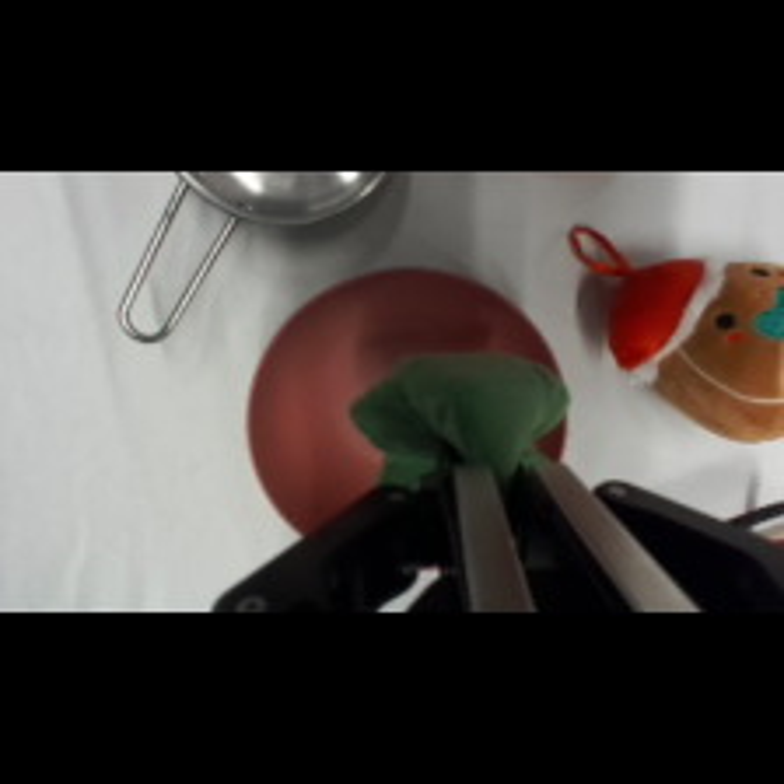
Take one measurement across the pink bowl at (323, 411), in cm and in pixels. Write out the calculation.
True span ≈ 15.6 cm
Opposite edges: (252, 454), (499, 294)
Apparent span = √((499 - 252)² + (454 - 294)²) = 294 px
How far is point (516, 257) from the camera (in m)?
0.267
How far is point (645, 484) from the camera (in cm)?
31.3
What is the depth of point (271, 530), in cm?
31.0
